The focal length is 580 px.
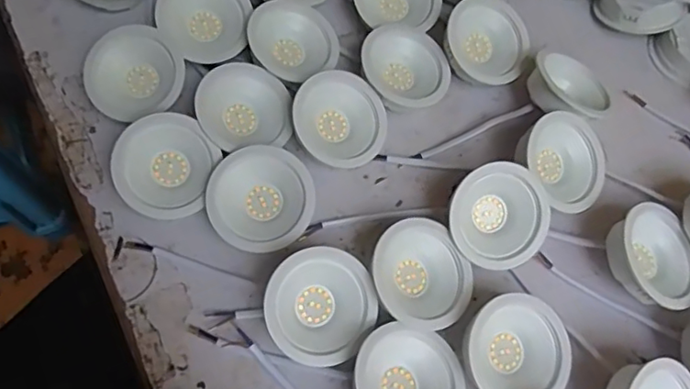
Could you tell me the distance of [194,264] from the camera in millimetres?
407

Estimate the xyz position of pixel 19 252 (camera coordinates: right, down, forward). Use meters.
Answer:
(-0.677, 0.121, 1.213)

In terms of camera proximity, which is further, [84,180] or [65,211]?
[65,211]

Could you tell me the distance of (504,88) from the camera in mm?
473

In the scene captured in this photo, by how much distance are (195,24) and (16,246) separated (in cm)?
96.9

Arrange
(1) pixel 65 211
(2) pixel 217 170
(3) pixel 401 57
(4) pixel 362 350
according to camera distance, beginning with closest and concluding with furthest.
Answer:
(4) pixel 362 350
(2) pixel 217 170
(3) pixel 401 57
(1) pixel 65 211

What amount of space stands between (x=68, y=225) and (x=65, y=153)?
82.5 centimetres

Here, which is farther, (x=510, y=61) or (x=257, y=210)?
(x=510, y=61)

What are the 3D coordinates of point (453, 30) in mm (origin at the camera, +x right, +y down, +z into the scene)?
(86, -130, 461)

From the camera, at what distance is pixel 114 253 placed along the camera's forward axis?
40.8cm

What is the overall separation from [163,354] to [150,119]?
0.160 metres

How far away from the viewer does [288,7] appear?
1.516 feet

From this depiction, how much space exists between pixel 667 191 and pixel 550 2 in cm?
19.8

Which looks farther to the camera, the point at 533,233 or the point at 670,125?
the point at 670,125

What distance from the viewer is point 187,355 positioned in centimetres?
38.2

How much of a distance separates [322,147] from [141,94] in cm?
14.5

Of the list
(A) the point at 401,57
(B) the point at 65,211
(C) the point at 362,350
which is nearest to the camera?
(C) the point at 362,350

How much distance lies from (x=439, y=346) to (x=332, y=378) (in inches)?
2.85

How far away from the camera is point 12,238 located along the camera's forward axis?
1.215 meters

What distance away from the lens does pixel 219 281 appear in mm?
401

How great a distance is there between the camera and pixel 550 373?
37.5cm

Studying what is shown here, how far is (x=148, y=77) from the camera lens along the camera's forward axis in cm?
44.7

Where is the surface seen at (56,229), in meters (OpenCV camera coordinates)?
(-0.582, 0.071, 1.175)
